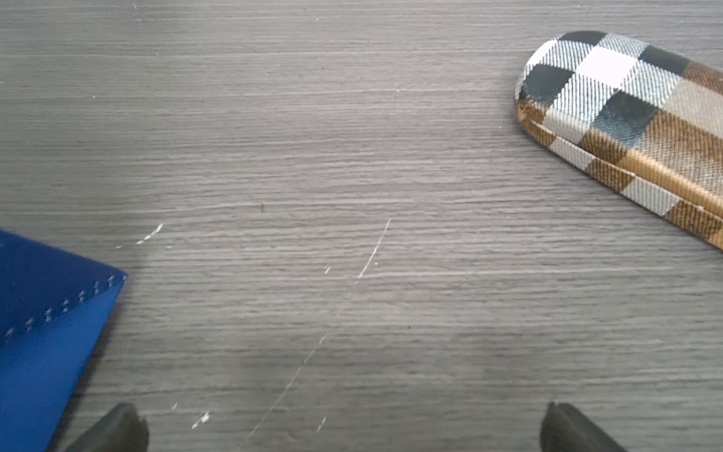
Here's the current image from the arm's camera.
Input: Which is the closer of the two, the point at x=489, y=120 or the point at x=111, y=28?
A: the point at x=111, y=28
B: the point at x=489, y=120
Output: B
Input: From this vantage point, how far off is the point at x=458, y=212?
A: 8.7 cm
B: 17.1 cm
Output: B
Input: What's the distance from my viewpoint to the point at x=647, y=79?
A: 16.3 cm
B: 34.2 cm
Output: A
